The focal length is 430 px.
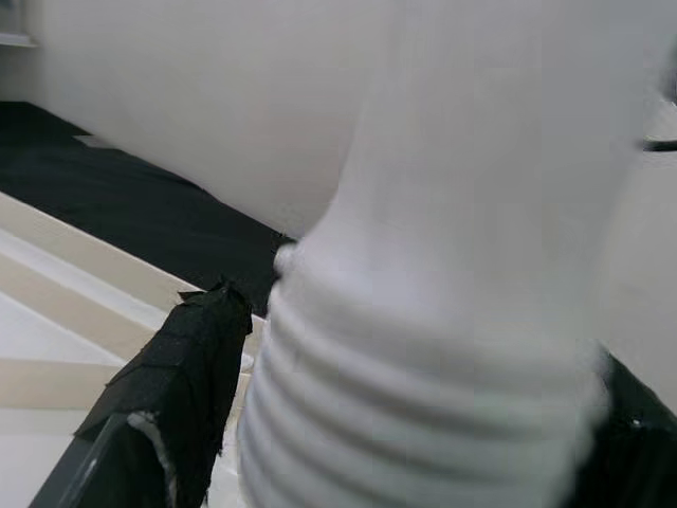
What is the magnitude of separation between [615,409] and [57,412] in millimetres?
259

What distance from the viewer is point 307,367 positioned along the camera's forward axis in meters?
0.062

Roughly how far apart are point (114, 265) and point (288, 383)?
303 mm

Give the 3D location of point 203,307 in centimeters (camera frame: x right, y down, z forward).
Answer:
(-2.7, 1.1, 8.2)

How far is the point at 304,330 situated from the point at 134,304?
28.6cm

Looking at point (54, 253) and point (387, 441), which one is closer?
point (387, 441)

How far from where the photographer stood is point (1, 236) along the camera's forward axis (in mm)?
331

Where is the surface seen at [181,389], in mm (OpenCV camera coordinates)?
(-24, 21, 64)

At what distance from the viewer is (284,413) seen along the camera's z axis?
0.208 feet

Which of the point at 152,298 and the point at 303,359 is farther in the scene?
the point at 152,298

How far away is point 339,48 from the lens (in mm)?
455

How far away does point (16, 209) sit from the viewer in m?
0.335

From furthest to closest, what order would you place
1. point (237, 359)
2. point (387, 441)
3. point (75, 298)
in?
point (75, 298) → point (237, 359) → point (387, 441)

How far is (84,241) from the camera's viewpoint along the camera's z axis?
0.325m

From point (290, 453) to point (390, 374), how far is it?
0.019 meters

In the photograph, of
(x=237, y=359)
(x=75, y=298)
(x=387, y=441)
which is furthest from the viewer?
(x=75, y=298)

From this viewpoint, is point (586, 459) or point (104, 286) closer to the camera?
point (586, 459)

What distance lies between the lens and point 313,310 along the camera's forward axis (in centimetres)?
6.3

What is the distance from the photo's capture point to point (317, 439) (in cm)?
6.0

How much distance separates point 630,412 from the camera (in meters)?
0.063

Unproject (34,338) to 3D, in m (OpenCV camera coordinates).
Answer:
(-0.190, 0.053, 0.264)

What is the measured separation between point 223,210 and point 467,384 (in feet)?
1.667
